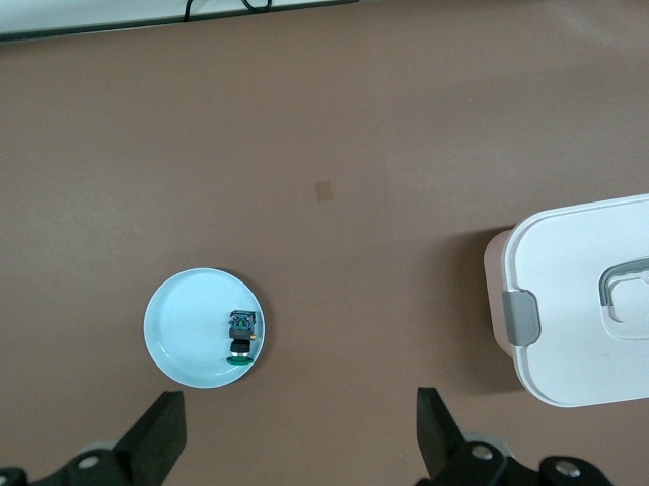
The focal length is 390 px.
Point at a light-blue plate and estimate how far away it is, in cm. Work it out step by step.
Location: (182, 335)
Endpoints: (144, 328), (265, 328)
Apparent size = 265 − 144 = 121 px
True size ≈ 18.5 cm
Depth = focal length × true size ÷ apparent size = 390 × 18.5 ÷ 121 = 59.6 cm
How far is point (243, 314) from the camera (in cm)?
59.0
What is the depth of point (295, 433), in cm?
61.4
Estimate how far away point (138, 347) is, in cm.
61.2
